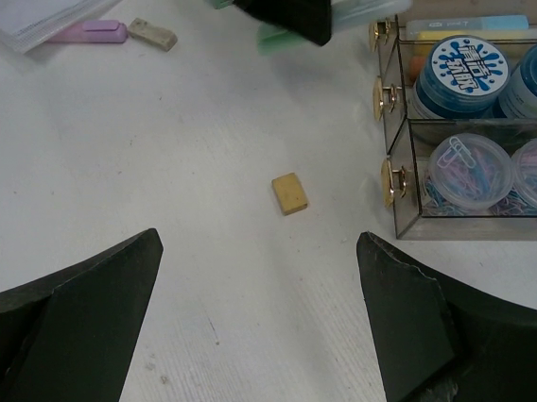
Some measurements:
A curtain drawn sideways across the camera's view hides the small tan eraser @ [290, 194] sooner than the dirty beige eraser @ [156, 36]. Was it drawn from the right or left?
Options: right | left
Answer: right
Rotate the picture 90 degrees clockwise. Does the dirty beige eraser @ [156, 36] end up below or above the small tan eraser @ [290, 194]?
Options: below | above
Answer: above
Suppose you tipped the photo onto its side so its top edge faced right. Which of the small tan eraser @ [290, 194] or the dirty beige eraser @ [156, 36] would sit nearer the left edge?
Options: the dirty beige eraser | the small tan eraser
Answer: the small tan eraser
